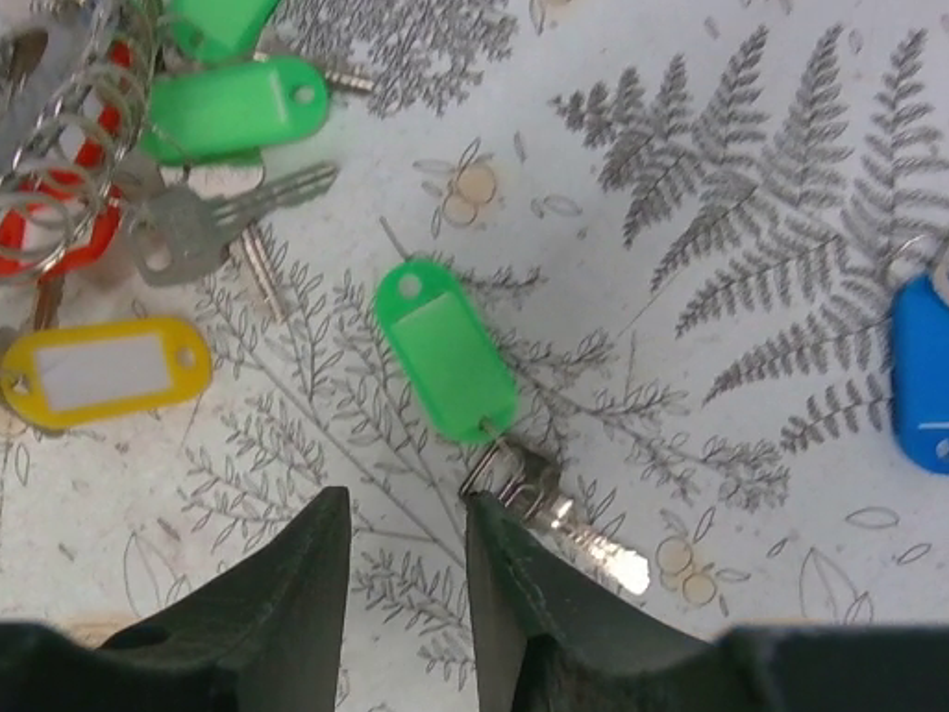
Prompt: After rotating the frame by 180°, which direction from the small green-tagged key at column 437, row 337, left or right, would you look to find the green tag at column 221, row 4?
Response: Right.

Prompt: After a quarter turn to the right, which edge would the green tag at column 221, row 4 be closer to, the top or bottom?
Response: Top.

Prompt: Stitching this image onto the left end of a panorama, would the yellow tag at column 63, row 378 sit nearer the stitch line than the far edge?
Response: No.

Prompt: If you stood behind the lens, would the small green-tagged key at column 437, row 337 be on your right compared to the blue-tagged key at column 940, row 350?
Response: No.

Prompt: To guide a person at the camera from the yellow tag at column 63, row 378 to the blue-tagged key at column 940, row 350, do I say go right or left?
Response: Right.

